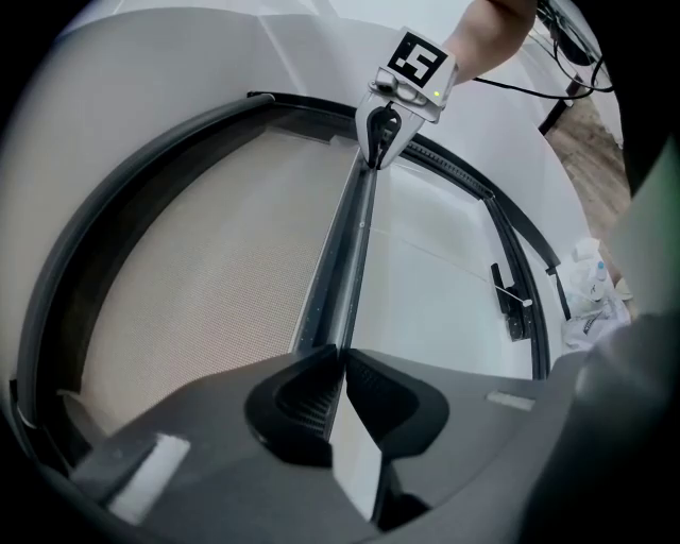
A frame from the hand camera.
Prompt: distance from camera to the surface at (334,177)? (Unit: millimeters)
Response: 323

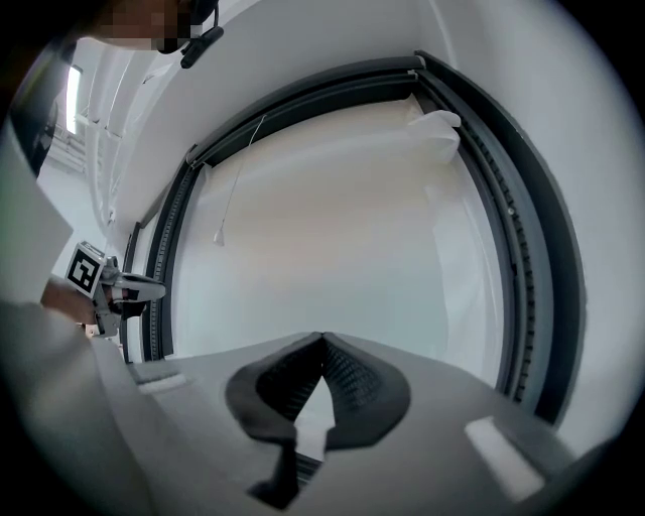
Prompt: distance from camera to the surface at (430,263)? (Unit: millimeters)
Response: 182

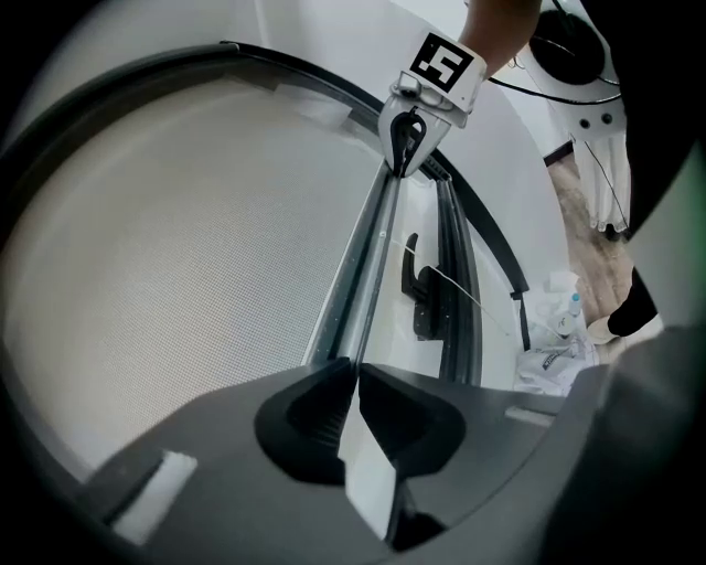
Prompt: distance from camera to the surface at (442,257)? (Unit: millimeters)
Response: 270

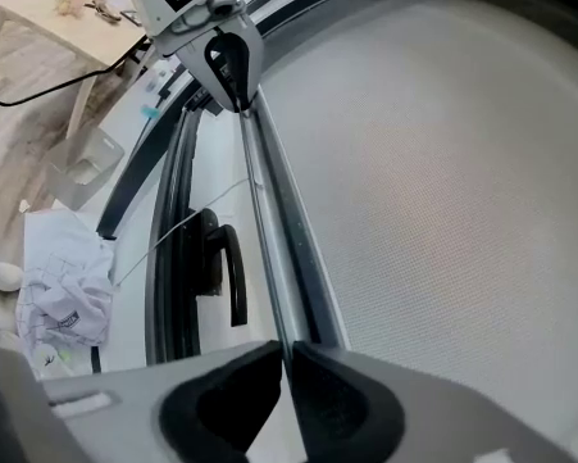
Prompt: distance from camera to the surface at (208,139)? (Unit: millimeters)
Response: 389

